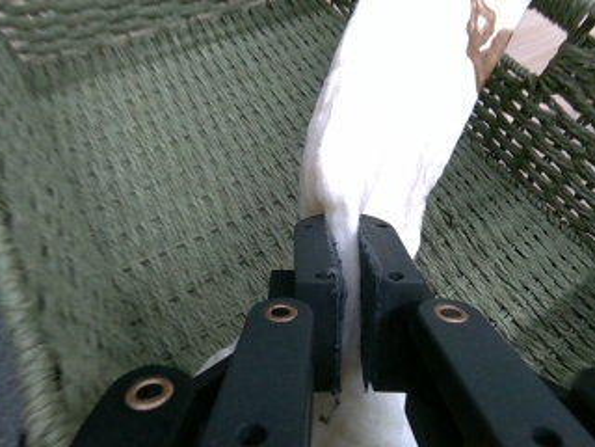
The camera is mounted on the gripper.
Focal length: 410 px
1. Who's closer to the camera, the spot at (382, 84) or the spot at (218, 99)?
spot at (382, 84)
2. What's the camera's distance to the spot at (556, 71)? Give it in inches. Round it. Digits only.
8
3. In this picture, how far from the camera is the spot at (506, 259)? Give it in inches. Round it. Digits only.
10
